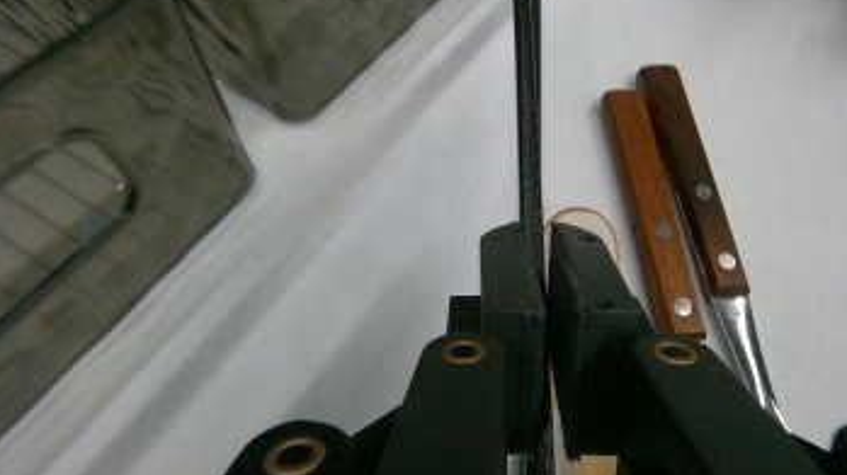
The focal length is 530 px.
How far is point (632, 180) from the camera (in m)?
0.181
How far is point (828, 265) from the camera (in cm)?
18.7
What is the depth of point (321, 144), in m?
0.186
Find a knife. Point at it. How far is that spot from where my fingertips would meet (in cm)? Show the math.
Where the fingertips would meet: pixel (535, 269), depth: about 11.4 cm
Knife: pixel (658, 83), depth: about 20.4 cm
Forward = object depth - fingertip depth = 20.4 - 11.4 = 9.0 cm
Right of the fingertips: about 5.6 cm
Down from the fingertips: about -6.6 cm
Straight-line distance = sqrt(forward^2 + right^2 + down^2) = sqrt(9.0^2 + 5.6^2 + (-6.6)^2) = 12.5 cm
